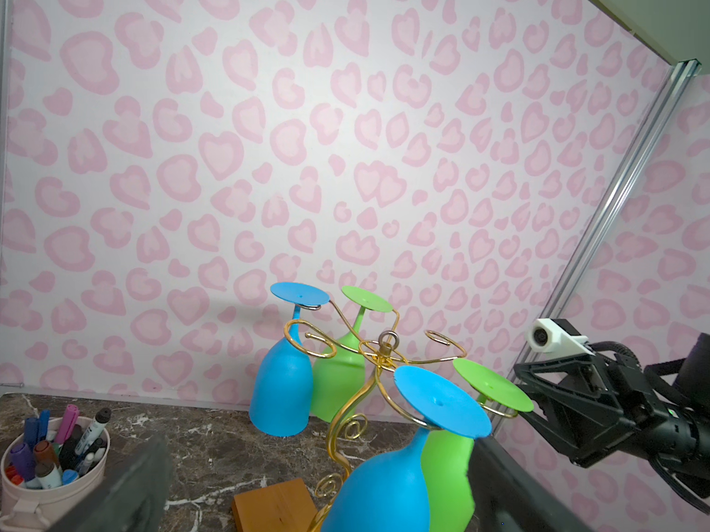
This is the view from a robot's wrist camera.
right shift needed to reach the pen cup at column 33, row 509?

Nope

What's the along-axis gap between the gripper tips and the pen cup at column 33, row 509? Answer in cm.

11.3 cm

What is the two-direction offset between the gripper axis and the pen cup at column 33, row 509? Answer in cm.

Left 28.0 cm, then down 24.2 cm

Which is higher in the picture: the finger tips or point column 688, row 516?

The finger tips

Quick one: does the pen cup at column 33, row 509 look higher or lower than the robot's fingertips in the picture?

Lower

